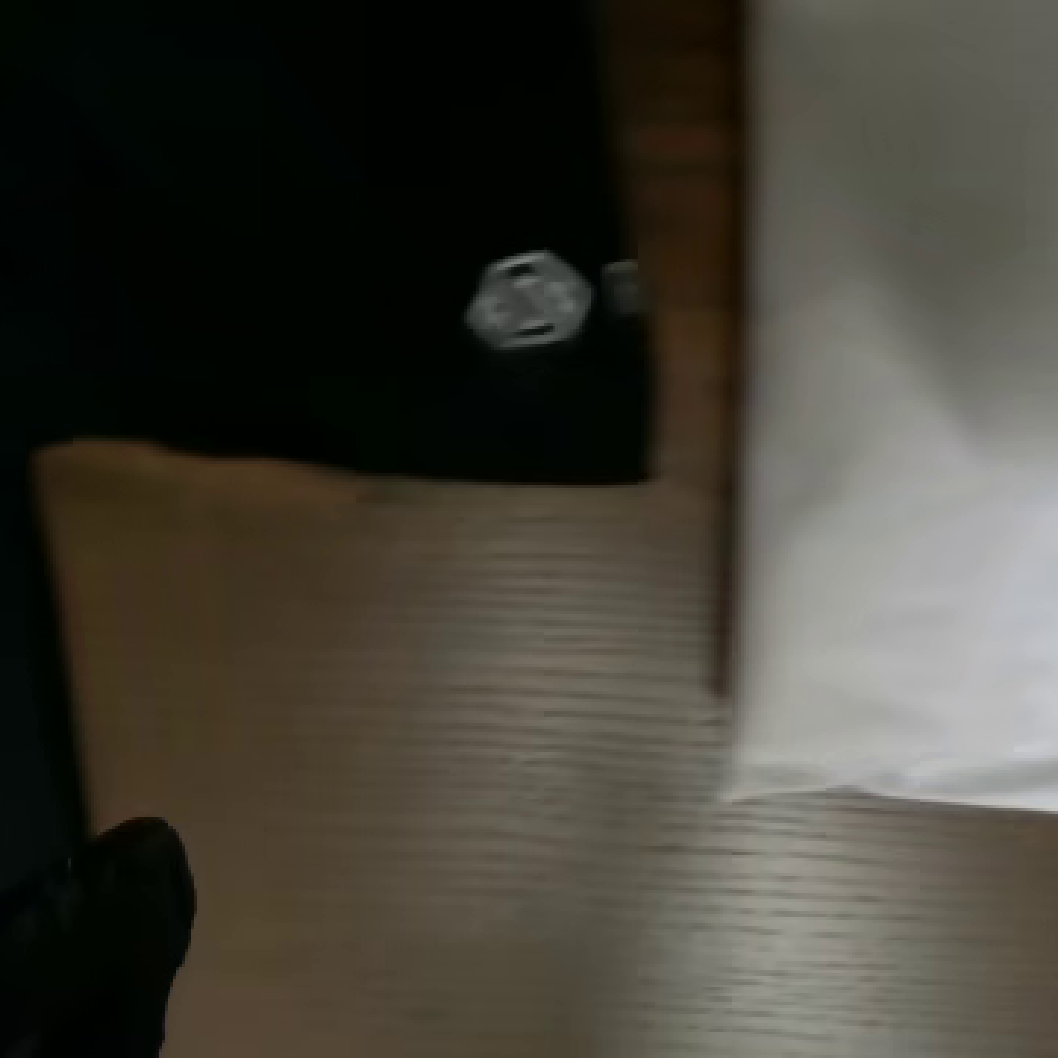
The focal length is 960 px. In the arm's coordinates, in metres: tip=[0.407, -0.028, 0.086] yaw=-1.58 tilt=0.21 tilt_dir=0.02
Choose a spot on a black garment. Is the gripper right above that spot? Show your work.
Black garment: at (130, 218)
Going straight down, the gripper lands at: (643, 583)
Offset right in the image: about -0.088 m
Offset up in the image: about 0.068 m
Image right, in the arm's axes = (cos(yaw), sin(yaw)) = (cos(-1.58), sin(-1.58)) = (-0.009, -1.000)
Image up, in the arm's axes = (-sin(yaw), cos(yaw)) = (1.000, -0.009)
Move = offset right * image right + offset up * image up = -0.088 * (-0.009, -1.000) + 0.068 * (1.000, -0.009) = (0.069, 0.087) m
New position = tip + move = (0.407, -0.028) + (0.069, 0.087) = (0.476, 0.059) m
Distance to move = sqrt(0.069^2 + 0.087^2) = 0.111 m
Lined up (within 0.02 m)? 0.111 >= 0.02, so no
